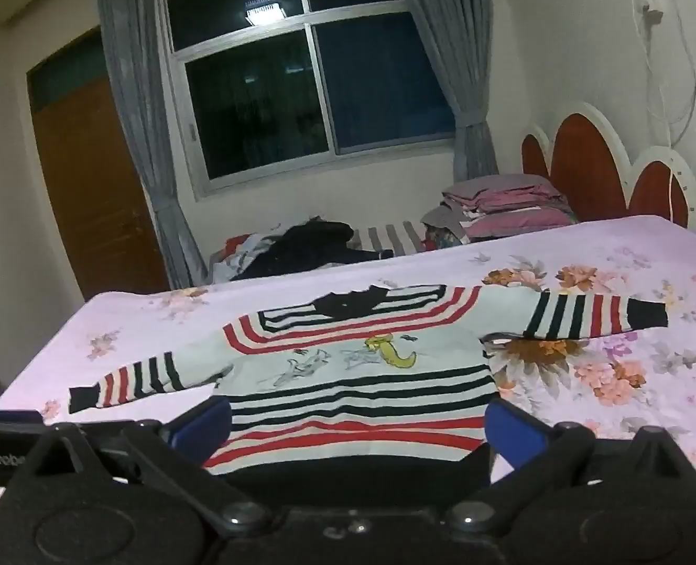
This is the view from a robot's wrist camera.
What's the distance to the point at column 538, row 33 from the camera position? 162 centimetres
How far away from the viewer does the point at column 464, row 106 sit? 204 centimetres
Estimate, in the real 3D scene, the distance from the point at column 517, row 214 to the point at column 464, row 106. 103 centimetres
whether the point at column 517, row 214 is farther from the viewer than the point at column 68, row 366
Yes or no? yes
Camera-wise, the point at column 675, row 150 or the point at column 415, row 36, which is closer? the point at column 675, row 150
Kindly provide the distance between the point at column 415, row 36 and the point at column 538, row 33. 74 centimetres
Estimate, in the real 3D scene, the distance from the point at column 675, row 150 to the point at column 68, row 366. 190 centimetres
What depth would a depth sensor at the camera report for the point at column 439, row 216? 177 centimetres
